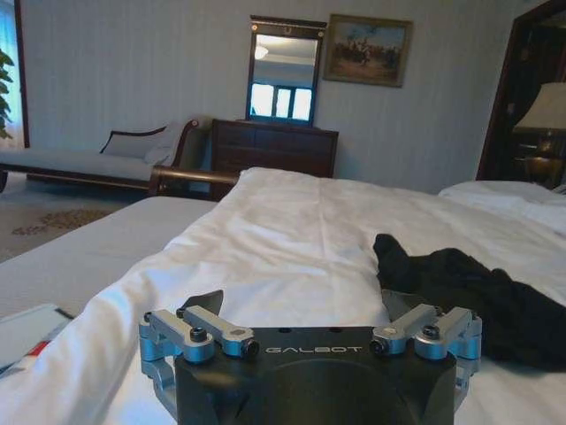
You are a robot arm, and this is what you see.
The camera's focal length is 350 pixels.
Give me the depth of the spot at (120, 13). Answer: 3.477 m
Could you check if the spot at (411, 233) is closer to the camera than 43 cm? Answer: Nope
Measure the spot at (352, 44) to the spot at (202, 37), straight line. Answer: 1.494 m
